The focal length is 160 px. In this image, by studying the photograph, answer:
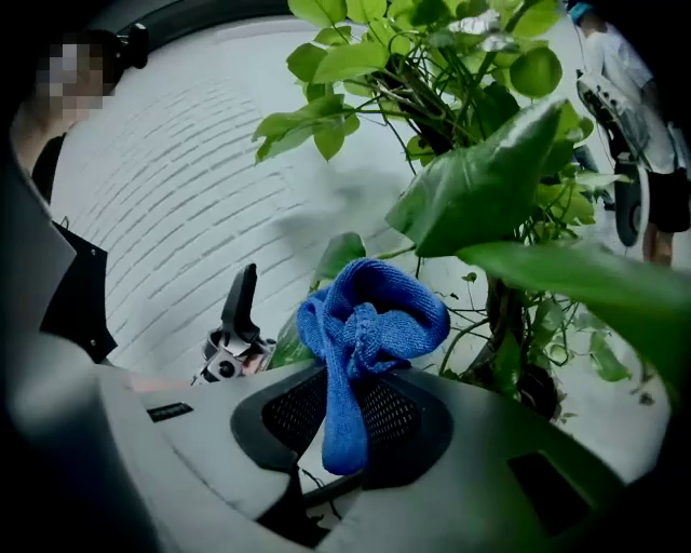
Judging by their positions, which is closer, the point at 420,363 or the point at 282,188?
the point at 282,188

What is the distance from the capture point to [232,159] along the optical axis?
421 millimetres

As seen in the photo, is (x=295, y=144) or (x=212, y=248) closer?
(x=295, y=144)

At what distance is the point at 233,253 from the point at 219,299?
14.9cm

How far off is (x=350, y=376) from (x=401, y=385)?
0.092 feet

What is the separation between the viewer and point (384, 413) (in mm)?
68

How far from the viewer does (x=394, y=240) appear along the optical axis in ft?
1.989

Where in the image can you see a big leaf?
(486,184)

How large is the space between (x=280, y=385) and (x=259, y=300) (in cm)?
46.2

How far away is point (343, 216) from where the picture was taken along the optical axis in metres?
0.541

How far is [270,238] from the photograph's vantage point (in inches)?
18.54

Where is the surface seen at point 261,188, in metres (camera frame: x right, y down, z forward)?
(-0.273, -0.283, 0.458)

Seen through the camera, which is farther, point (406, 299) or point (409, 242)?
point (409, 242)

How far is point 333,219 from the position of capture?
20.88 inches

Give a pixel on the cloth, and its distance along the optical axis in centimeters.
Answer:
(373, 314), 8.9 centimeters

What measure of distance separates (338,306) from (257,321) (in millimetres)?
469

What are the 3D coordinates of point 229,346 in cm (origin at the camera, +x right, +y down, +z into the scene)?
(-15.6, 9.4, 18.2)

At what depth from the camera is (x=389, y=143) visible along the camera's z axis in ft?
1.955

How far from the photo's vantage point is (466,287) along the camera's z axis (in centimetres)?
76.4
